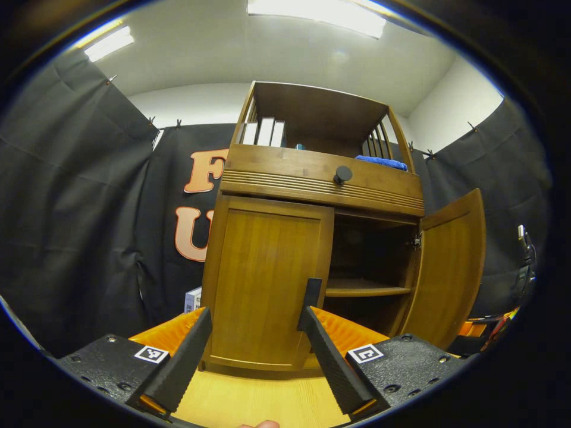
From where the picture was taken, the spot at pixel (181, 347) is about 2.8 inches away.
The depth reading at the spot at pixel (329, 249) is 16.9 inches.
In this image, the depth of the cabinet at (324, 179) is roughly 18.1 inches.
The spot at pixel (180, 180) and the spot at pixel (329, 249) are 38.8 inches apart.
